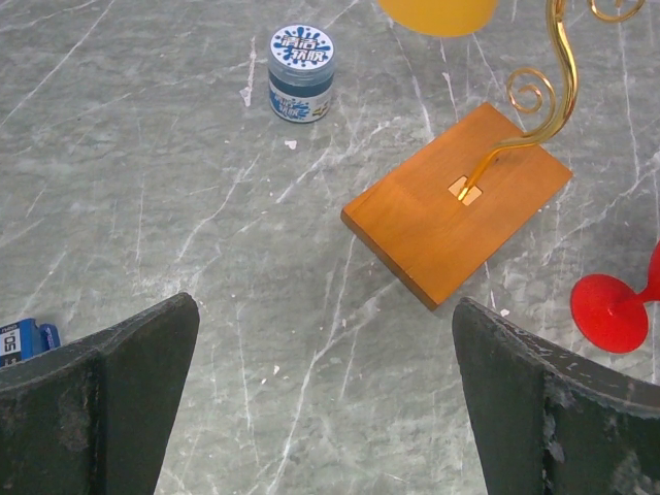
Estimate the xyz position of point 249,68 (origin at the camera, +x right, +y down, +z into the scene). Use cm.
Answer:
(-8.8, -19.5, 48.7)

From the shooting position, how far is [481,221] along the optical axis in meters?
0.405

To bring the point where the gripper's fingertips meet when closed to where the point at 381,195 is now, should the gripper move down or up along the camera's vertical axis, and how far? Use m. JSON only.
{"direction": "up", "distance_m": 0.066}

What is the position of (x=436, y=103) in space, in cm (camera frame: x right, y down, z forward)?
(11.8, -15.9, 48.9)

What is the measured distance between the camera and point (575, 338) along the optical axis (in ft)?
1.264

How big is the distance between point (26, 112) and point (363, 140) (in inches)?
13.02

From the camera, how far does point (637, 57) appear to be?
1.824ft

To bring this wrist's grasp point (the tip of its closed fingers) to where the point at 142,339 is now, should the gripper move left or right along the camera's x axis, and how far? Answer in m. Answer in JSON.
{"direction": "left", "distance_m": 0.044}

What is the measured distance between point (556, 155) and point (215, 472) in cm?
44.7

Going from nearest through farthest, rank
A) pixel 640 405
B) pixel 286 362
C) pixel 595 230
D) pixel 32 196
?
pixel 640 405 < pixel 286 362 < pixel 32 196 < pixel 595 230

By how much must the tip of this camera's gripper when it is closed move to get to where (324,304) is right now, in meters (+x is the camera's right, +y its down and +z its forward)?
(-0.003, 0.030, 0.230)

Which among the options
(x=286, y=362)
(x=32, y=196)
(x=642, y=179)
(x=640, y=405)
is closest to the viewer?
(x=640, y=405)

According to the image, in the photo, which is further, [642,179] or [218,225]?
[642,179]

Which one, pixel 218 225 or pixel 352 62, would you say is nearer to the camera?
pixel 218 225

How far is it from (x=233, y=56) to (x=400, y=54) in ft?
0.627

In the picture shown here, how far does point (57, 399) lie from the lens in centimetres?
7.7

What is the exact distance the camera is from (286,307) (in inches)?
14.77

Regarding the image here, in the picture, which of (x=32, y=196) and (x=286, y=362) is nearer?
(x=286, y=362)

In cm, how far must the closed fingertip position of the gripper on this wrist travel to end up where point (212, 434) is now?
23.2

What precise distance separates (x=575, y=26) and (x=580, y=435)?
659 millimetres

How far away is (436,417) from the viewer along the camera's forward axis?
0.348 metres

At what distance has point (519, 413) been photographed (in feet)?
0.303

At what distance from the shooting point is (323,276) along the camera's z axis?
0.390m

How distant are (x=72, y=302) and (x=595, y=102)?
58.4 centimetres

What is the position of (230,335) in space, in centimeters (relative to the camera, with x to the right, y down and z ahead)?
(-8.0, 7.1, 36.2)

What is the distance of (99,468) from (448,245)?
33.9 centimetres

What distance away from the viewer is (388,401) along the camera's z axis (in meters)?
0.350
